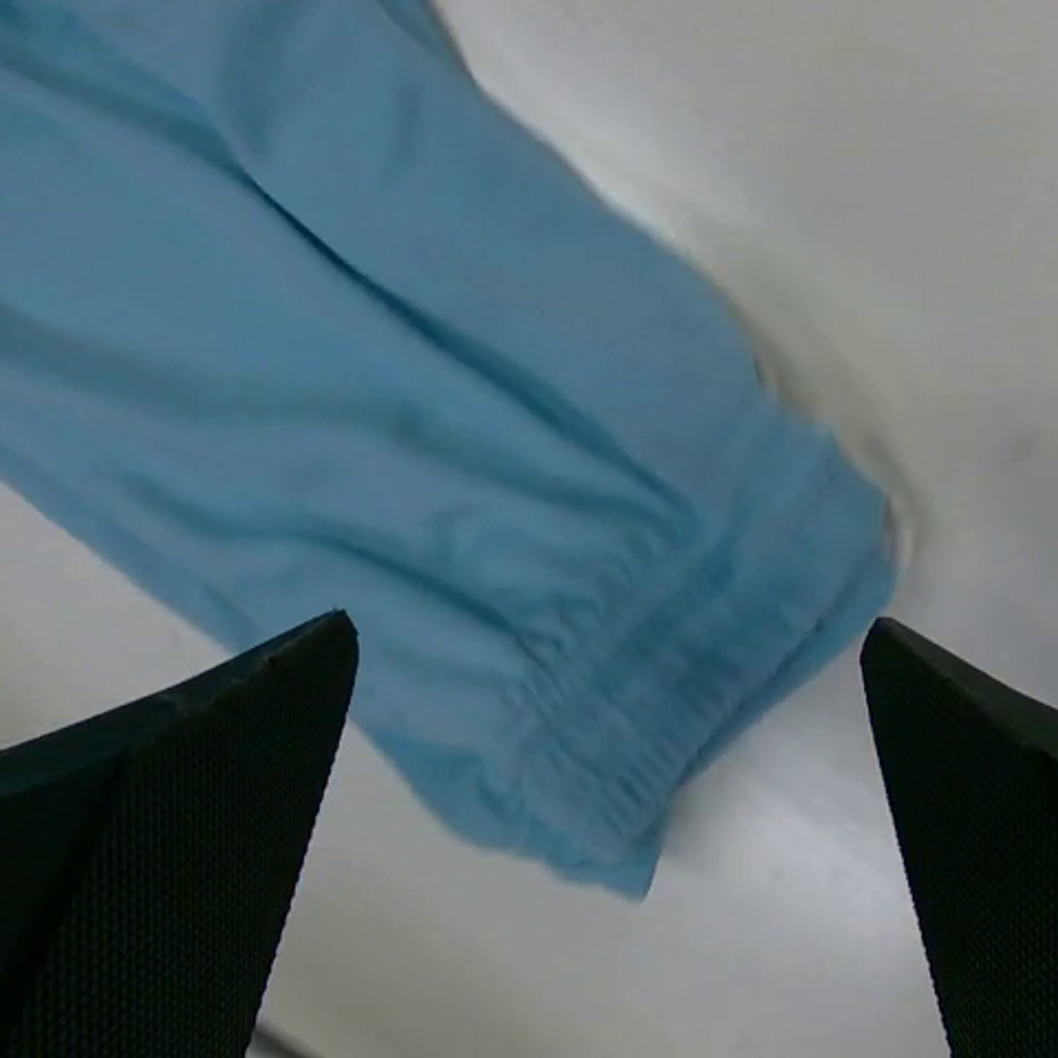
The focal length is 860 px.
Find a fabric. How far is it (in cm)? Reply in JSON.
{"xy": [272, 309], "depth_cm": 28.1}
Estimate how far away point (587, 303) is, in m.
0.267
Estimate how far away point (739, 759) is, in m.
0.299
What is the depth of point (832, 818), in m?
0.300
